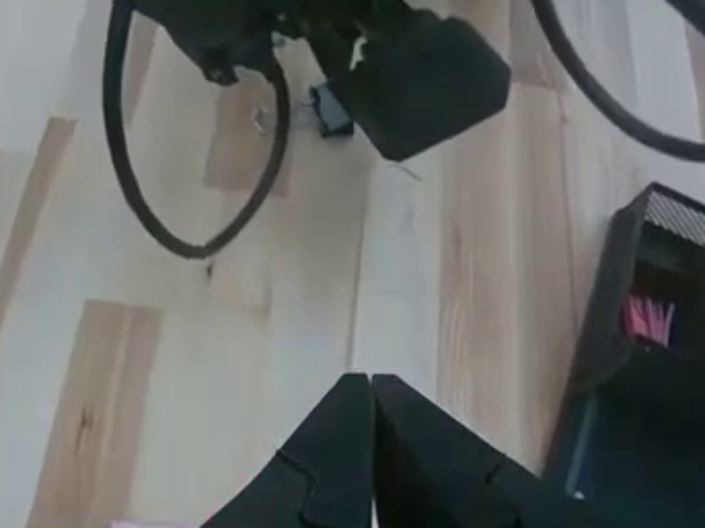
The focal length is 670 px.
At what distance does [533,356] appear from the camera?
0.357 meters

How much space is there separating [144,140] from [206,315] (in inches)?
4.23

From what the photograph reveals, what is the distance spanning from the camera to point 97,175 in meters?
0.346

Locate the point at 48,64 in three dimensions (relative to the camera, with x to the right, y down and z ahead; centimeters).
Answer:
(-17.2, -11.3, 36.9)

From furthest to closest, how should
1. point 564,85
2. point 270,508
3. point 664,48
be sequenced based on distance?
point 664,48 → point 564,85 → point 270,508

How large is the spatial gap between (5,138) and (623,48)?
15.72 inches

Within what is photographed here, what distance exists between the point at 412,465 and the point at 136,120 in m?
0.333

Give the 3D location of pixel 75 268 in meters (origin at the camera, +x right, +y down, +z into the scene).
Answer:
(-0.138, 0.002, 0.323)

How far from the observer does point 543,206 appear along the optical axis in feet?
1.313

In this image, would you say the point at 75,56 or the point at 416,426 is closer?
the point at 416,426

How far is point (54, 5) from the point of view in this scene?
1.271 ft

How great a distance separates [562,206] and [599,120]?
0.077 m

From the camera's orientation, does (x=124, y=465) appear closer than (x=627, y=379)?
Yes

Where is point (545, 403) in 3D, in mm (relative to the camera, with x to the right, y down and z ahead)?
(98, 72, 347)

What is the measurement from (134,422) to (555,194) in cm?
27.0

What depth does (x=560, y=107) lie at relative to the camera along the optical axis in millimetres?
437

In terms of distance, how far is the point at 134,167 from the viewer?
0.354m

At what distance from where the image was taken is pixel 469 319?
359mm

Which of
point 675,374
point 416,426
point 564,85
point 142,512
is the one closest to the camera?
point 416,426

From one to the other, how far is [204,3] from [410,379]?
0.203 m

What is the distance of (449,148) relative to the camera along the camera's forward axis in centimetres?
40.4

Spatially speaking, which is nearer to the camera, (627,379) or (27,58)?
(627,379)

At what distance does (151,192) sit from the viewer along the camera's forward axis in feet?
1.143
